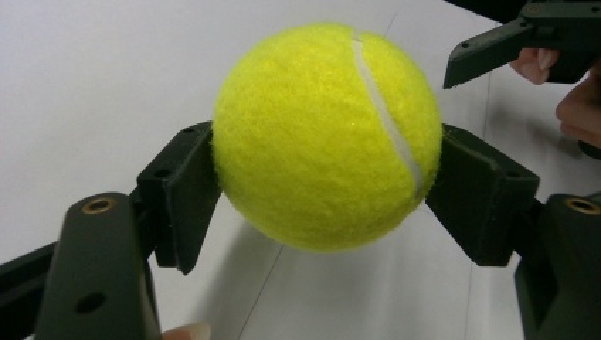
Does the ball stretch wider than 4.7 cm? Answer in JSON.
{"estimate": true}
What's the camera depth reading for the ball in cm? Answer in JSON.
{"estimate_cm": 6.8}
